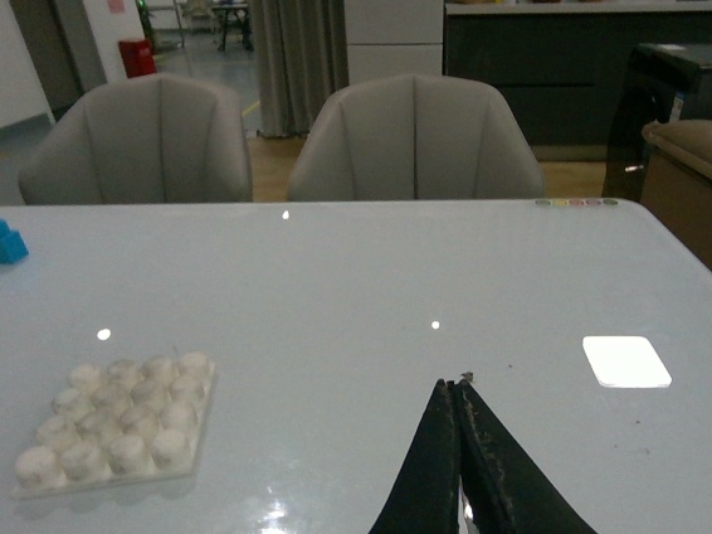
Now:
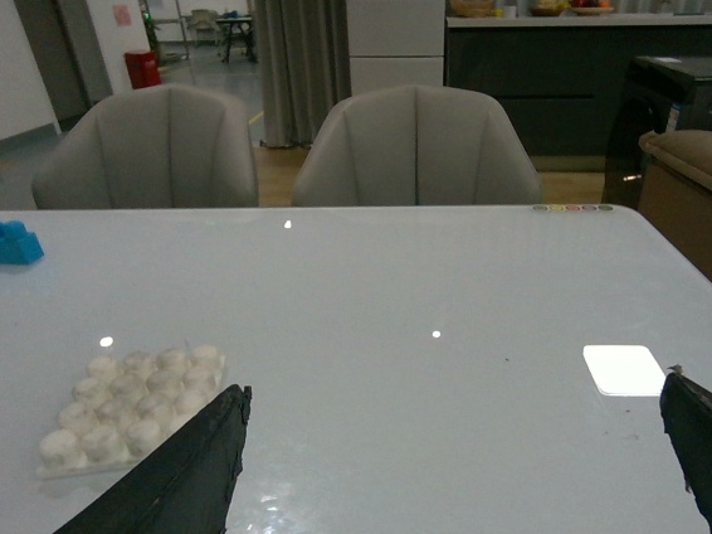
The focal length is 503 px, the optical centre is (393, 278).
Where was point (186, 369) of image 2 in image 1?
[173, 379]
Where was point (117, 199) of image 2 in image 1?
[107, 194]
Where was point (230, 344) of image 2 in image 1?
[221, 349]
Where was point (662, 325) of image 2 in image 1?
[671, 327]
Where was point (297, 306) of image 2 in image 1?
[291, 308]
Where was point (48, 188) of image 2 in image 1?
[35, 182]
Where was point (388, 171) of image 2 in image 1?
[385, 164]
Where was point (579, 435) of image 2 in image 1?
[586, 448]
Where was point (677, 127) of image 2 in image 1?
[681, 117]
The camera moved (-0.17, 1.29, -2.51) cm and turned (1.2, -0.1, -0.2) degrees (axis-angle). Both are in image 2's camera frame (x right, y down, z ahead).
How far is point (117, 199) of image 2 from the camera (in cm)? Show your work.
Same point in image 1: (107, 194)
Lens distortion: small
Corrected for the turn = (107, 194) rotated by (-1.2, 0.1, 0.2) degrees = (109, 204)
Parallax in x = 109 − 117 = -8 px, too small to triangulate
Estimated depth ≈ 100.1 cm
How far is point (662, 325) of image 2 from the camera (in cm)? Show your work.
Same point in image 1: (671, 327)
Lens distortion: small
Corrected for the turn = (671, 327) rotated by (-1.2, 0.1, 0.2) degrees = (673, 339)
Parallax in y = 339 − 325 = 14 px
Pixels from centre = 339 − 278 = 61 px
Depth = (focal length × move down − pixels from centre × move ahead) / parallax = (503 × 1.29 − 61 × (-2.51)) / 14 = (648.87 − (-153.11)) / 14 = 801.98 / 14 = 57.3 cm
